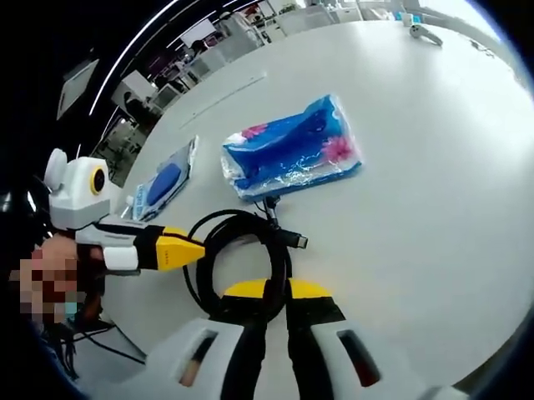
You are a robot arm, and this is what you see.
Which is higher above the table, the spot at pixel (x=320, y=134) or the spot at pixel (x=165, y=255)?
The spot at pixel (x=165, y=255)
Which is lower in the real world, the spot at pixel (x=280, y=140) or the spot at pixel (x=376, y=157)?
The spot at pixel (x=376, y=157)
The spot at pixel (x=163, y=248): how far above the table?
Approximately 60 millimetres
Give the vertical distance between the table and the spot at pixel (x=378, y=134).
Approximately 0 millimetres
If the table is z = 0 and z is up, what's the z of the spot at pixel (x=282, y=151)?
Approximately 15 millimetres
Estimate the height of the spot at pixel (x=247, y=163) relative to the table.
Approximately 16 millimetres
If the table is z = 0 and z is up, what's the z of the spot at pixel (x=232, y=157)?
Approximately 28 millimetres
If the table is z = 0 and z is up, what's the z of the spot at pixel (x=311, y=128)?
Approximately 25 millimetres
